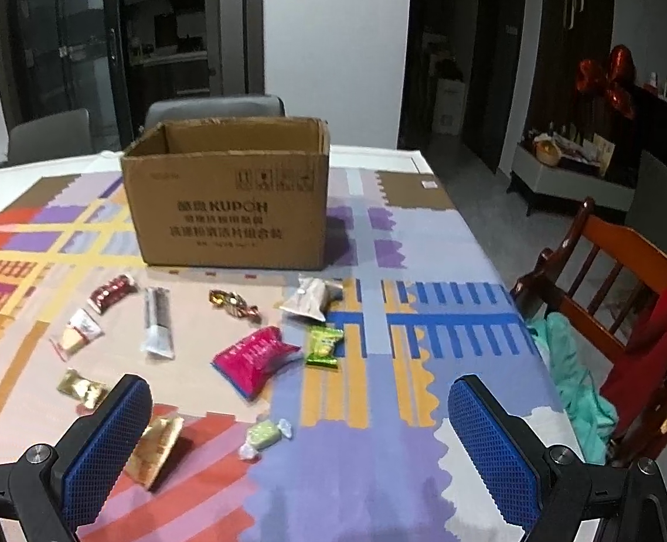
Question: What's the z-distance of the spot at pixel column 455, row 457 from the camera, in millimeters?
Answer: 263 millimeters

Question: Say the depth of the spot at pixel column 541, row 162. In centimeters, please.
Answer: 198.0 centimeters

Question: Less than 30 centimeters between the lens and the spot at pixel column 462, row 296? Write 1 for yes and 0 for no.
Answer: 0

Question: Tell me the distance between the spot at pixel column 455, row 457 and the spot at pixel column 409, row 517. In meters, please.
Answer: 0.066 meters

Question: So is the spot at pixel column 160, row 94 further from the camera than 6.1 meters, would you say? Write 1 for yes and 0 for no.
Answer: 0

